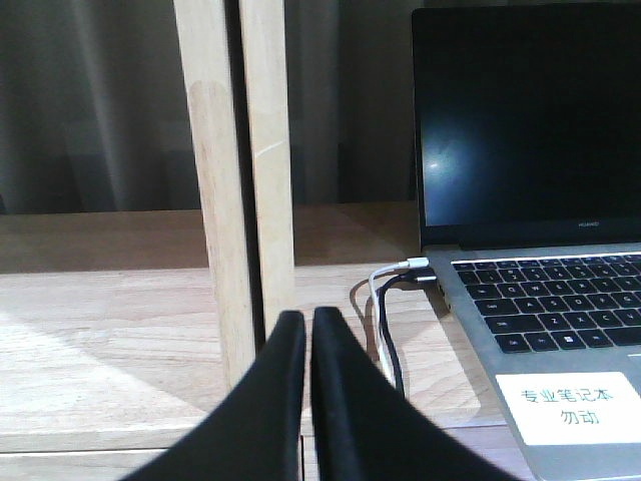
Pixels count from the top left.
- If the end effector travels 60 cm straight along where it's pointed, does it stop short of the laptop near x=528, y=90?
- No
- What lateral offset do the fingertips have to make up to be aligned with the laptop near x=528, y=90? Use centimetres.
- Right by 20.1 cm
